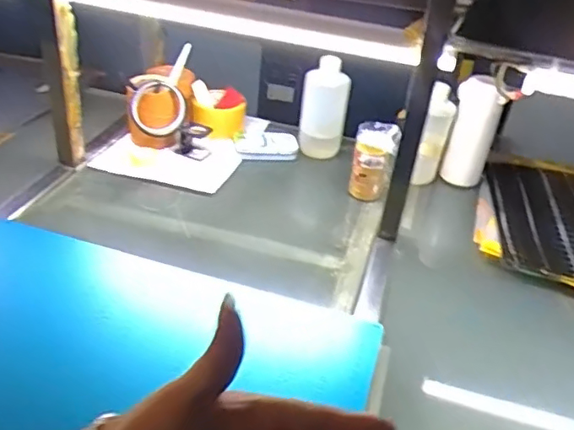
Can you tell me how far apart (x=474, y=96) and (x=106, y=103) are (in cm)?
68.8

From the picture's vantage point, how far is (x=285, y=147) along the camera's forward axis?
3.191 feet

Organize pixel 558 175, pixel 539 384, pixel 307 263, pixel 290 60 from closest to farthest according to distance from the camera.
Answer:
pixel 307 263
pixel 539 384
pixel 558 175
pixel 290 60

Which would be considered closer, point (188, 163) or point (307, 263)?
point (307, 263)

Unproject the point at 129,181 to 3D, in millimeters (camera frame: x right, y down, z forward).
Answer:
(-241, -51, 884)

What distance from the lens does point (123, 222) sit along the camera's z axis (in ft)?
2.56

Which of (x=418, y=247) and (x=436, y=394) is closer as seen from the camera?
(x=436, y=394)

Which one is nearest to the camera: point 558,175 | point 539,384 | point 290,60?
point 539,384

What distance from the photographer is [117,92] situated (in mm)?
1105

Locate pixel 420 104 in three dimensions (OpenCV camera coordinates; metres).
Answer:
(0.165, -0.136, 0.715)

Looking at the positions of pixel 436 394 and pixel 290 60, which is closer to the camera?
pixel 436 394

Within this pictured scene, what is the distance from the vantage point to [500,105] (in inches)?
35.29

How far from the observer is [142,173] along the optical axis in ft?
2.96

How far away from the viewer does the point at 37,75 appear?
3.599 ft

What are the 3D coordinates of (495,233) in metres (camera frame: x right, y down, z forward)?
(0.304, 0.028, 0.841)

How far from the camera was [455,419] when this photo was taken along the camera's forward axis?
0.91 m

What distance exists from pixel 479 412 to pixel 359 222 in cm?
35.8

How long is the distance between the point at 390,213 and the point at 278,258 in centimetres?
17.4

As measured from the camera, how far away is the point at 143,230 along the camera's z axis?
77.2 cm

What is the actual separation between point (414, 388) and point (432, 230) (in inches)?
11.23

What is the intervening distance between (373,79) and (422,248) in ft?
1.07

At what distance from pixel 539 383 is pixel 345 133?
511 millimetres

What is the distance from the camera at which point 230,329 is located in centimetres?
29.0
